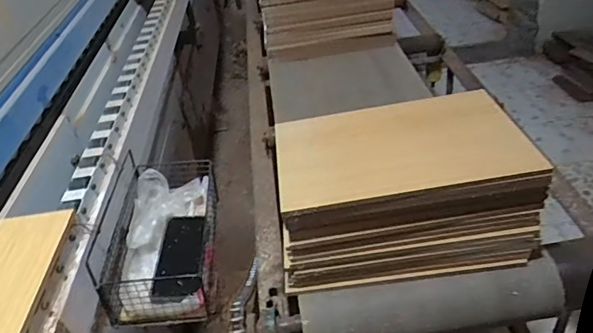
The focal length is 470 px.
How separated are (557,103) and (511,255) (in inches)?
84.45

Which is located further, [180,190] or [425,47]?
[425,47]

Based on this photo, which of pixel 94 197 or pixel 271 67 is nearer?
pixel 94 197

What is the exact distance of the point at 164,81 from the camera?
1.589 m

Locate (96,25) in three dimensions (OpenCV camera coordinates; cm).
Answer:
(-47.3, -33.3, 112.1)

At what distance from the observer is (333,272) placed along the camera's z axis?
72.1 cm

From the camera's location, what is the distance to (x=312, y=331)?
71.0cm

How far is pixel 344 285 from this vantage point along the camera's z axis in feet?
2.412

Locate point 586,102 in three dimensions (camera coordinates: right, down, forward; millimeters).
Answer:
(1506, -333, 2453)

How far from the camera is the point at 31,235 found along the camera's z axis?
564mm

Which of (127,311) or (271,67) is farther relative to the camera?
(271,67)

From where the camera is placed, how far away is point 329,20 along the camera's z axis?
1.447 meters

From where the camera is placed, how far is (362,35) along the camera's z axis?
1479 millimetres

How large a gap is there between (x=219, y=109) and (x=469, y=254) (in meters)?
2.146

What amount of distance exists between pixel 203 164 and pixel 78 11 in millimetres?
517

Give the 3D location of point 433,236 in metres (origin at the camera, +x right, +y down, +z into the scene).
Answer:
(0.203, 0.105, 0.702)

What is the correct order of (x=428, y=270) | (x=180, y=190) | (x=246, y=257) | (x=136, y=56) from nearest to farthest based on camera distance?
(x=428, y=270) < (x=180, y=190) < (x=136, y=56) < (x=246, y=257)

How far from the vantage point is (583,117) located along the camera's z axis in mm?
2305

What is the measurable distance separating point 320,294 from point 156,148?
0.680m

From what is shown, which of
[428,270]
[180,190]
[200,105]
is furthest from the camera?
[200,105]

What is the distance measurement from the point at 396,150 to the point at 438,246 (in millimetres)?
157

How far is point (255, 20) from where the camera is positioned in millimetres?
1911

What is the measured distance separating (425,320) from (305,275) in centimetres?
19.6
